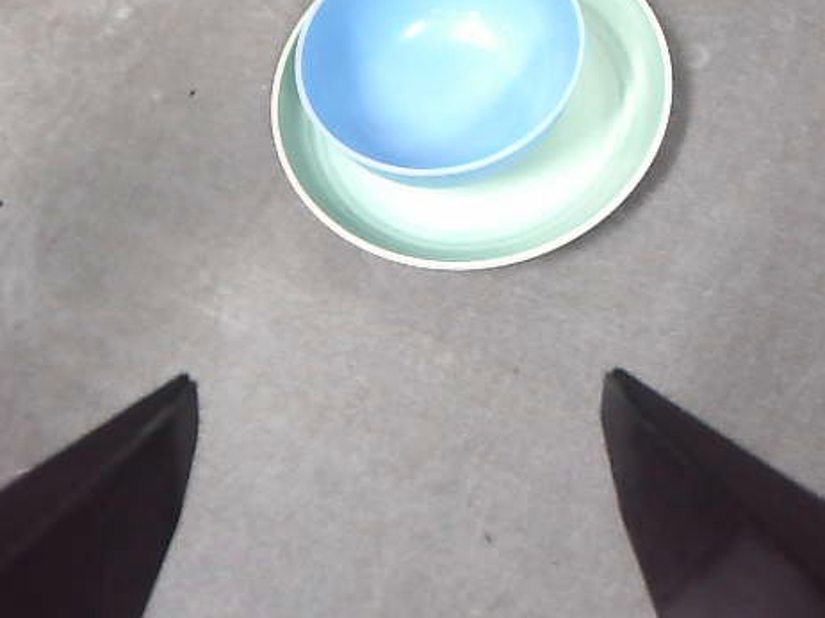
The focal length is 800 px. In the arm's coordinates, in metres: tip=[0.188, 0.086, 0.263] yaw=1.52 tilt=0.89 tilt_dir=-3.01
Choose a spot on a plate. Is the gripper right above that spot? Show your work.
Plate: at (599, 162)
Where the gripper would land: (521, 553)
Error right in the picture ≈ 0.051 m
Error up in the picture ≈ 0.176 m
Picture right, in the arm's axes = (cos(yaw), sin(yaw)) = (cos(1.52), sin(1.52)) = (0.051, 0.999)
Picture up, in the arm's axes = (-sin(yaw), cos(yaw)) = (-0.999, 0.051)
Move = error right · picture right + error up · picture up = 0.051 · (0.051, 0.999) + 0.176 · (-0.999, 0.051) = (-0.173, 0.060) m
Target = tip + move = (0.188, 0.086) + (-0.173, 0.060) = (0.015, 0.146) m
Distance to move = √((-0.173)² + 0.060²) = 0.183 m
Lined up (within 0.02 m)? 0.183 ≥ 0.02, so no
